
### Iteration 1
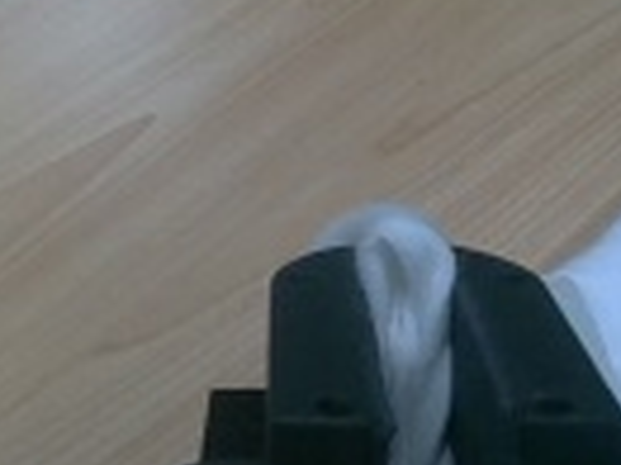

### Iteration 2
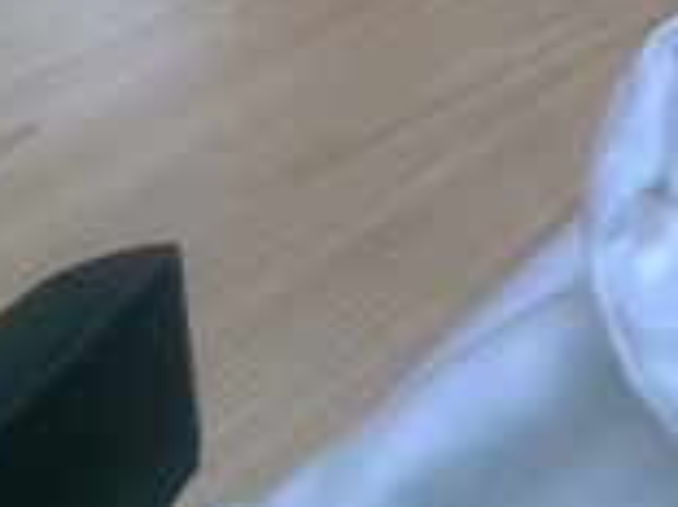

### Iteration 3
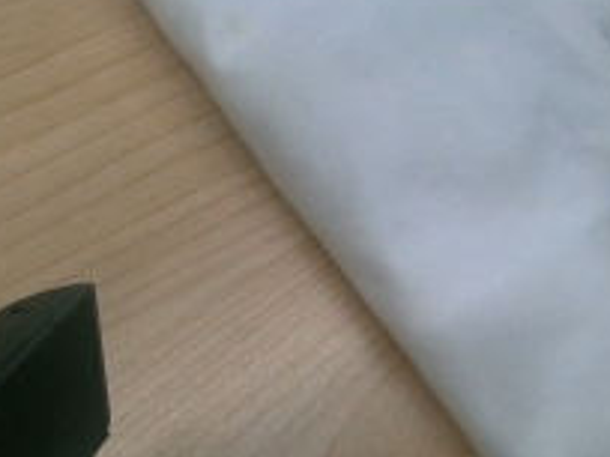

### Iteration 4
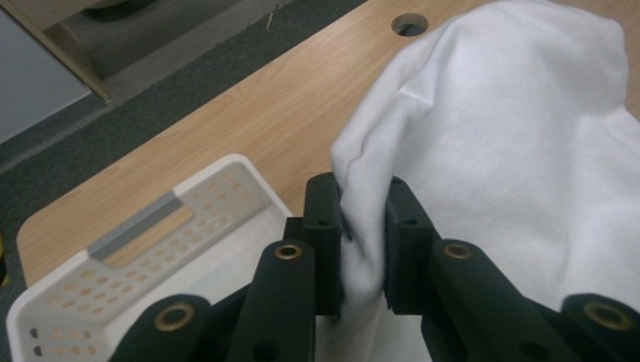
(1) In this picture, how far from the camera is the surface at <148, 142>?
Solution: Around 41.3 cm
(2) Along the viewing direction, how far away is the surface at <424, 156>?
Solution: Around 9.7 cm
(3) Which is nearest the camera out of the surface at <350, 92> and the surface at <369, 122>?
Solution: The surface at <369, 122>
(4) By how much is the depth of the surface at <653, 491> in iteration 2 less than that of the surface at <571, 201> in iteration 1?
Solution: 9.2 cm
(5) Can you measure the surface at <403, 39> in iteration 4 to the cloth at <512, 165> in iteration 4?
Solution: Around 38.8 cm
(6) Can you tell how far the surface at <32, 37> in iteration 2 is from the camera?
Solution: Around 26.8 cm
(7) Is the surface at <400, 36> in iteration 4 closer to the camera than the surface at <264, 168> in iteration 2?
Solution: Nope
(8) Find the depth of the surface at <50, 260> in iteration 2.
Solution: Around 22.1 cm
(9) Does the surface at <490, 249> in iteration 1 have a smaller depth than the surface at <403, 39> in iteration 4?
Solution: Yep
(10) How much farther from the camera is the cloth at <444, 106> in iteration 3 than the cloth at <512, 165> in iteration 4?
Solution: 5.4 cm
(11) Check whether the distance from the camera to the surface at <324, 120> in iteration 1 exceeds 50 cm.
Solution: Nope
